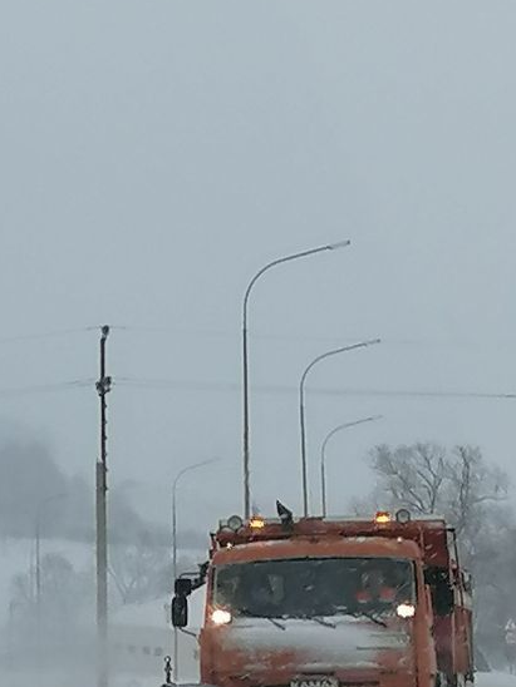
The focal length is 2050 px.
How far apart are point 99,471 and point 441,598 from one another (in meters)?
19.9

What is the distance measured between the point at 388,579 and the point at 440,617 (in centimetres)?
109

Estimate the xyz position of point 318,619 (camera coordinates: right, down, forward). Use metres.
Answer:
(0.54, 2.47, 18.25)

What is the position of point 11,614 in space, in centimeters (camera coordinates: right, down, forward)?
(-780, 861, 6481)

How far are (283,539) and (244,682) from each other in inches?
76.6

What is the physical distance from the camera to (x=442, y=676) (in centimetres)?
1969

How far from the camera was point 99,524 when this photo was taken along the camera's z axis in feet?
126

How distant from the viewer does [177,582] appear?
64.2 ft

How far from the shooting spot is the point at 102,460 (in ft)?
128

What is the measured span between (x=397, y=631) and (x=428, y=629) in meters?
0.47

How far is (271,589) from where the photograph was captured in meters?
18.7

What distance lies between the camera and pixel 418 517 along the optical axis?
2108 centimetres

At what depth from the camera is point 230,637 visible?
18.4 meters

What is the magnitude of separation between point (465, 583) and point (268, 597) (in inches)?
188

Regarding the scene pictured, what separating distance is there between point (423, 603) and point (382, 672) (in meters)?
1.06

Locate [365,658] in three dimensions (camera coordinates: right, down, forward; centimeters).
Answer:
(95, 276, 1788)

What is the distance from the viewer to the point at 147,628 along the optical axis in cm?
7107

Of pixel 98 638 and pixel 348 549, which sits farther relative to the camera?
pixel 98 638

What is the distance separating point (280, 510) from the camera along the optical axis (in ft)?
65.2
